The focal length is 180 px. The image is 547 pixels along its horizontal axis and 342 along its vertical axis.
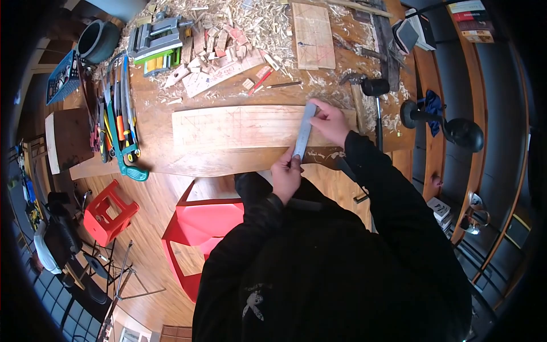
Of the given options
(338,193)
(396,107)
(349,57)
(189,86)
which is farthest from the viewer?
(338,193)

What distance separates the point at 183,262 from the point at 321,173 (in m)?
1.54

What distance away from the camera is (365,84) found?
17.16 inches

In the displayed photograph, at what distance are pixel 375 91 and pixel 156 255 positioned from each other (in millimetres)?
2169

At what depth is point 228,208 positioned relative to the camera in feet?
2.83

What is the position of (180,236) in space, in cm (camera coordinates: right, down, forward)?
(-52.2, 37.6, 81.6)

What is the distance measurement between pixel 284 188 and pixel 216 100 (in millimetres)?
295

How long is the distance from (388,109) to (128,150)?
0.88 meters

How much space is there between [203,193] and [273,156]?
0.95 m

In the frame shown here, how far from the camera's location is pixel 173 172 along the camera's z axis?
1.562 feet

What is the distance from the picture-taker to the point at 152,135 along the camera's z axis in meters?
0.43

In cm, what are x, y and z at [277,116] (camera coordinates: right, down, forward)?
(0.7, -13.8, 46.2)

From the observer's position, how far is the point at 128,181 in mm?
1125

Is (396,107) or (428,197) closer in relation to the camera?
(396,107)

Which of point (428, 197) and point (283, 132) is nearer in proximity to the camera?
point (283, 132)

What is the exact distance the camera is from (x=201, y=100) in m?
0.43

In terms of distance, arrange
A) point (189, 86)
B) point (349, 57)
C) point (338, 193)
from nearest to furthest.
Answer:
point (189, 86) < point (349, 57) < point (338, 193)

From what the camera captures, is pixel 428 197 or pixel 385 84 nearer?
pixel 385 84

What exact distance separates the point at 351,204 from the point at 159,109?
5.282ft

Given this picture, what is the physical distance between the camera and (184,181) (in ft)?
4.00

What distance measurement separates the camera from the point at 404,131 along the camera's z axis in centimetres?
54.5

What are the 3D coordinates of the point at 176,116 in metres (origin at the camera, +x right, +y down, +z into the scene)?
(-0.275, -0.143, 0.419)

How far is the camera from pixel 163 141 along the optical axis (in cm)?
44.6
